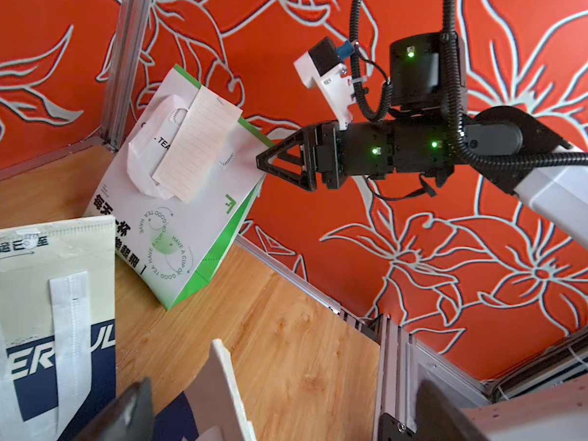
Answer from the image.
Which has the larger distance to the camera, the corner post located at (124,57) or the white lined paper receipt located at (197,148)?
corner post
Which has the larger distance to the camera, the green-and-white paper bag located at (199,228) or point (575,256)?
point (575,256)
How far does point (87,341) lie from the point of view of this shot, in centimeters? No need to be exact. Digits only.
27
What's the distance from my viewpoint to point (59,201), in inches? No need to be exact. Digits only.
21
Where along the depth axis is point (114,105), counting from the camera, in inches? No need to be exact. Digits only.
27
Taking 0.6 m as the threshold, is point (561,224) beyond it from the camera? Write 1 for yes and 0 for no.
0
